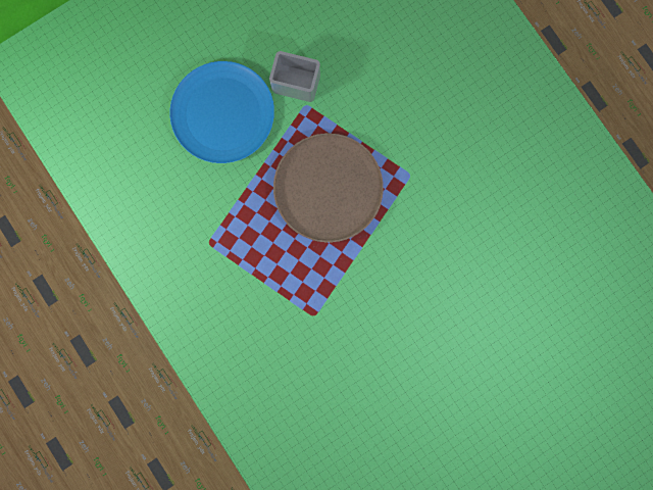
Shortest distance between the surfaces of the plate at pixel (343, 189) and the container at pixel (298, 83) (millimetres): 77 millimeters
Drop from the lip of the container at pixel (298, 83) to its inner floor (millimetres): 55 millimeters
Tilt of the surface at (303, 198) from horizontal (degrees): 0 degrees
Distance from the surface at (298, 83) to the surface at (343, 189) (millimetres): 247 millimeters
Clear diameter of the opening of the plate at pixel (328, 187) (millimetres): 221 millimeters
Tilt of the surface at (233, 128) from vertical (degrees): 90 degrees
